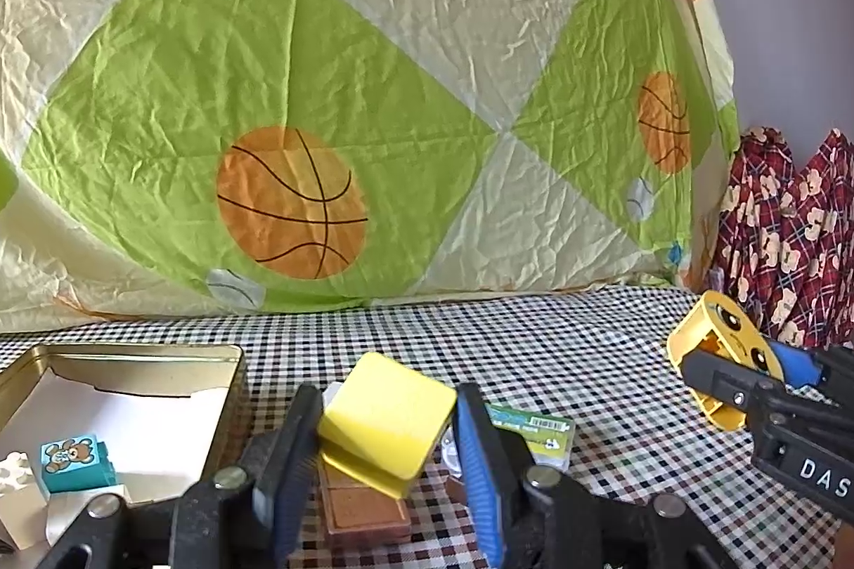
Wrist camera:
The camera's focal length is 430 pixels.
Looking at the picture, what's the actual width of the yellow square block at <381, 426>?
28 mm, roughly.

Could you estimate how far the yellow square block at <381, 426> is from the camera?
Around 104 mm.

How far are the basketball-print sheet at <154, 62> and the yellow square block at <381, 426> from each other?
Somewhere around 403 mm.

